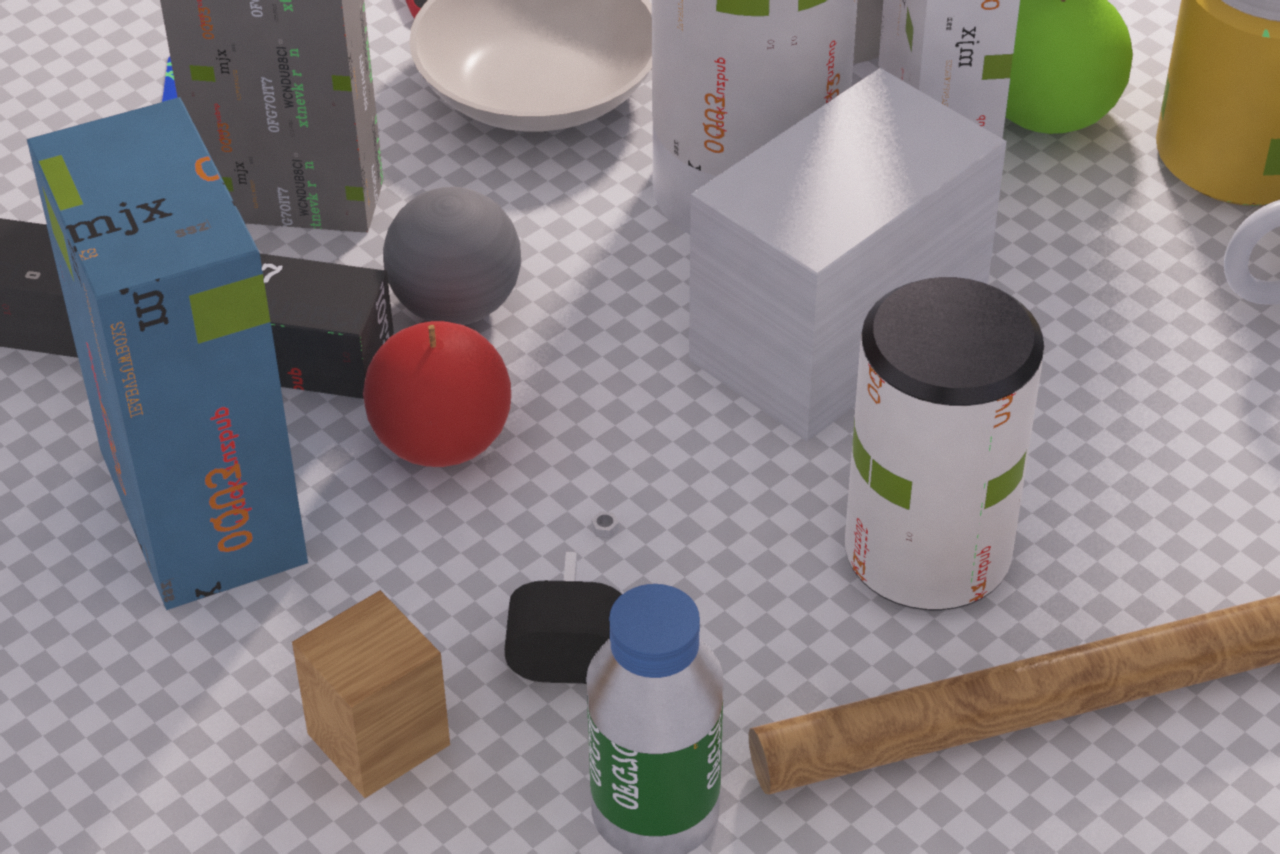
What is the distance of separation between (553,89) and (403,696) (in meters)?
0.398

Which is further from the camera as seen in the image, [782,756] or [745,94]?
[745,94]

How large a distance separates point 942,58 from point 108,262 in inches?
15.27

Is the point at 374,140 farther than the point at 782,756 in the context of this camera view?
Yes

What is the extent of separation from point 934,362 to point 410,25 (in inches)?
17.32

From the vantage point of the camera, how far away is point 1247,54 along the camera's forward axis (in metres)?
1.065

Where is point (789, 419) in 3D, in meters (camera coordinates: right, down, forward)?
(0.062, -0.003, 1.028)

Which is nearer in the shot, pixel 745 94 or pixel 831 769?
pixel 831 769

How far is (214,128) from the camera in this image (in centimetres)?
108.5

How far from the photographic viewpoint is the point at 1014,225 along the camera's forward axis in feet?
3.677

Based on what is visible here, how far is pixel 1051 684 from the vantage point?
2.987 ft

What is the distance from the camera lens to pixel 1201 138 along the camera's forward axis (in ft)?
3.637

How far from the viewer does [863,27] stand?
1.188 meters

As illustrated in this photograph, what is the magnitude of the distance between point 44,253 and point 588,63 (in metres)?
0.288

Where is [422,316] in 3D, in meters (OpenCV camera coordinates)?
(-0.093, -0.047, 1.058)

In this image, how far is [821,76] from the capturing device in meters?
1.054

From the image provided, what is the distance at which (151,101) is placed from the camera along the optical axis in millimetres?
1187
